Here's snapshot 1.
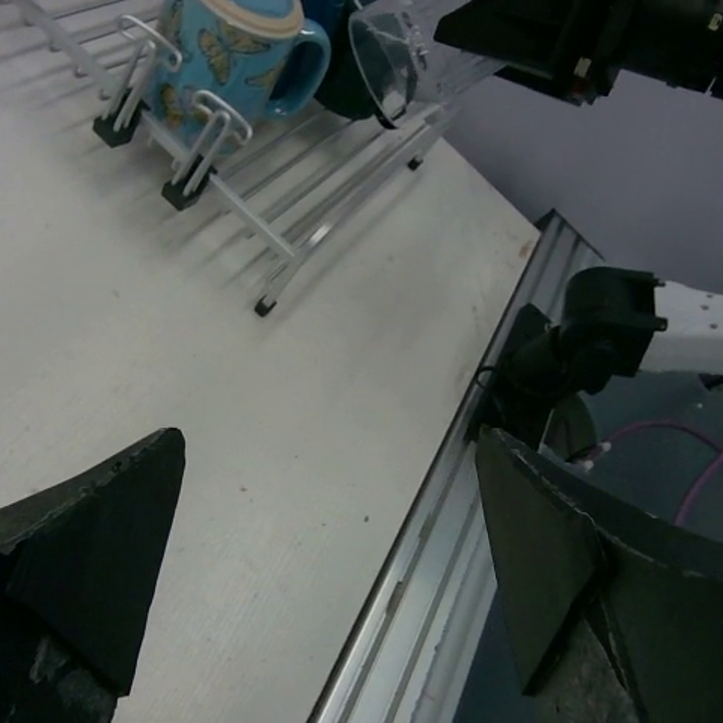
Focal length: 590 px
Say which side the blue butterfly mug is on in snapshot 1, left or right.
Left.
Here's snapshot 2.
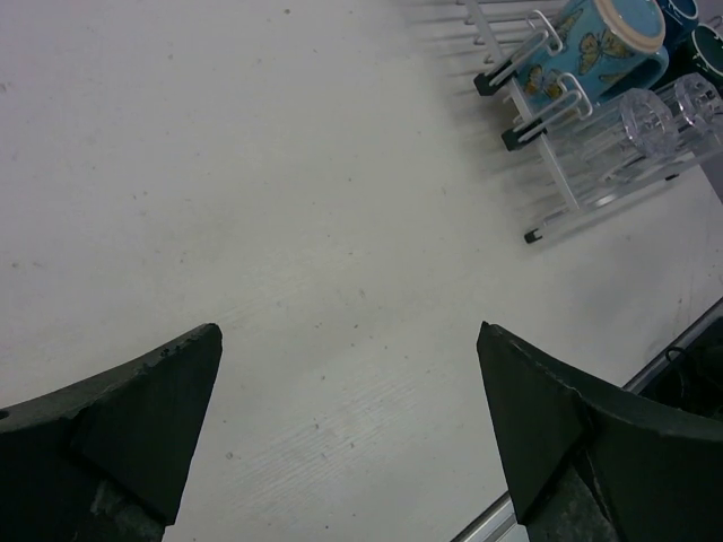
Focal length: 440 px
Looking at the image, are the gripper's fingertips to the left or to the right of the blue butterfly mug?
Left.
